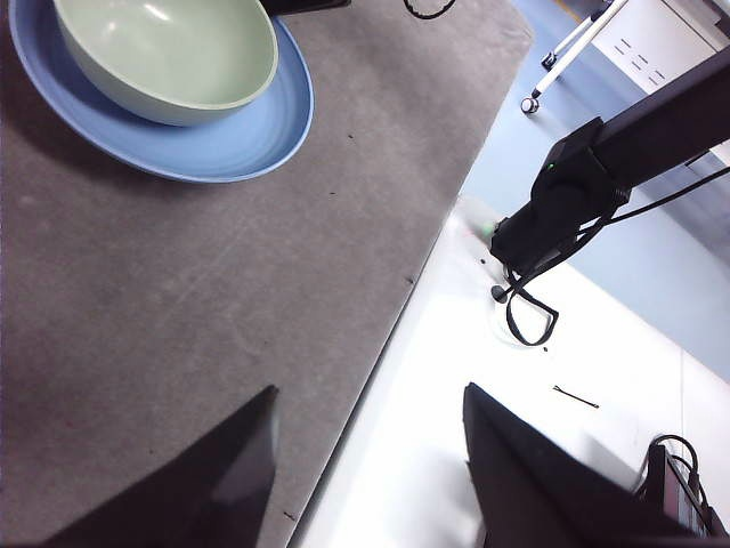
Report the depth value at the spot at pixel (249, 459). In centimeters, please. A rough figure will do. 10 centimeters
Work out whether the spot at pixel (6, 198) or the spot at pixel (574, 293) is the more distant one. the spot at pixel (574, 293)
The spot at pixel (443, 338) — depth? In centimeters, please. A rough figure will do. 46 centimeters
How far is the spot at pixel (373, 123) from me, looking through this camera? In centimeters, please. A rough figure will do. 55 centimeters
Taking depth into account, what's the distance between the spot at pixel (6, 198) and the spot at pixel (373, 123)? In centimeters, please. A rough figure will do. 34 centimeters
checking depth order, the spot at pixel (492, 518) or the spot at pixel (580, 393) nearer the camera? the spot at pixel (492, 518)
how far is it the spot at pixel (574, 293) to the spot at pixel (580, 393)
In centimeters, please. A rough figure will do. 12 centimeters
